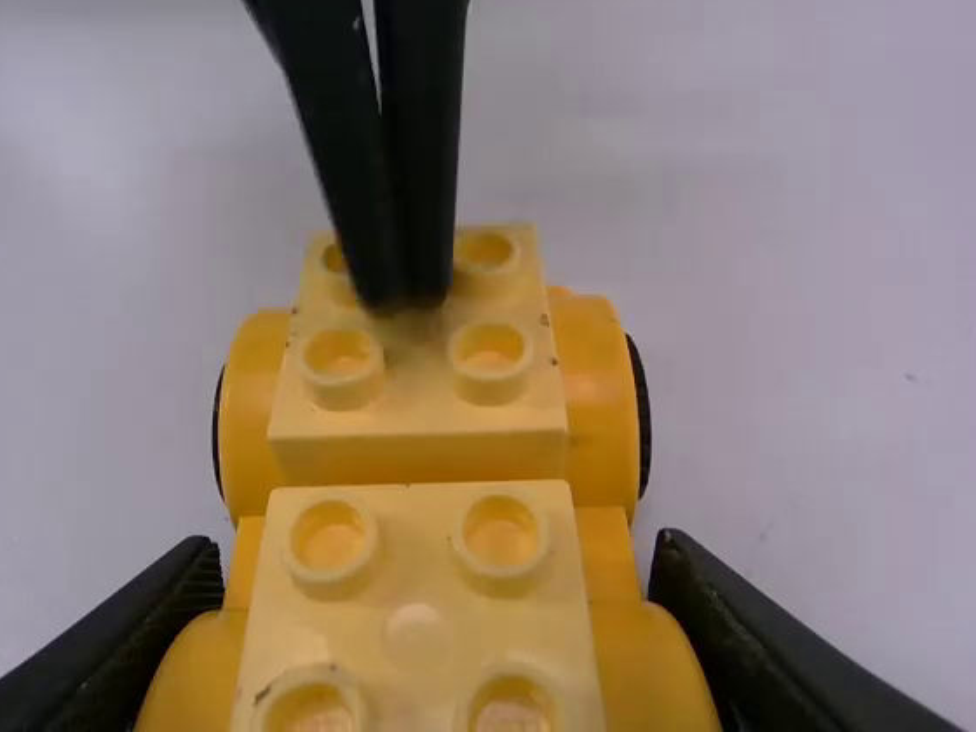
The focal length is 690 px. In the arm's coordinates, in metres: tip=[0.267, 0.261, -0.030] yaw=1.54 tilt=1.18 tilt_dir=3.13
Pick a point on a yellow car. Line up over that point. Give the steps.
Yellow car: pixel (417, 438)
Going straight down, the gripper lands at: (432, 572)
Gap right in the image ≈ 0.000 m
Gap up in the image ≈ 0.001 m
Image right, in the arm's axes = (cos(yaw), sin(yaw)) = (cos(1.54), sin(1.54)) = (0.031, 1.000)
Image up, in the arm's axes = (-sin(yaw), cos(yaw)) = (-1.000, 0.031)
Move = gap right · image right + gap up · image up = 0.000 · (0.031, 1.000) + 0.001 · (-1.000, 0.031) = (-0.001, 0.000) m
Goal = tip + move = (0.267, 0.261) + (-0.001, 0.000) = (0.266, 0.261) m
Distance to move = √((-0.001)² + 0.000²) = 0.001 m
Lined up to begin with (within 0.02 m)? 0.001 < 0.02, so yes
